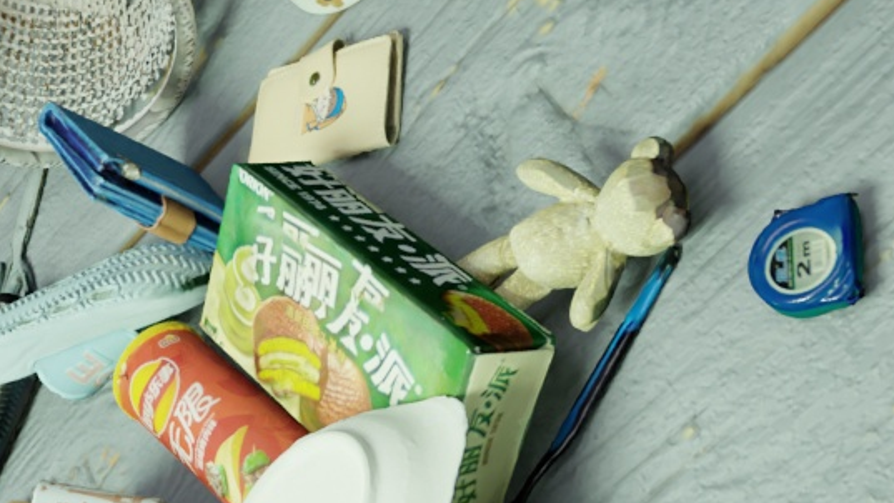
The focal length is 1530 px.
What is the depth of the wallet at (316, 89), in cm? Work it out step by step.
Edge pixels: (255, 101), (401, 100)
Actual size ≈ 9.6 cm
Apparent size = √((401 - 255)² + (101 - 100)²) = 146 px
Depth = focal length × actual size / apparent size = 1530 × 9.6 / 146 = 100.6 cm
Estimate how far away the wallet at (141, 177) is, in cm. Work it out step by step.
Edge pixels: (39, 131), (222, 222)
Actual size ≈ 13.5 cm
Apparent size = √((222 - 39)² + (222 - 131)²) = 204 px
Depth = focal length × actual size / apparent size = 1530 × 13.5 / 204 = 101.2 cm
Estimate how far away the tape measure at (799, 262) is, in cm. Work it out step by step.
Edge pixels: (805, 204), (805, 317)
Actual size ≈ 5.5 cm
Apparent size = 317 - 204 = 113 px
Depth = focal length × actual size / apparent size = 1530 × 5.5 / 113 = 74.5 cm
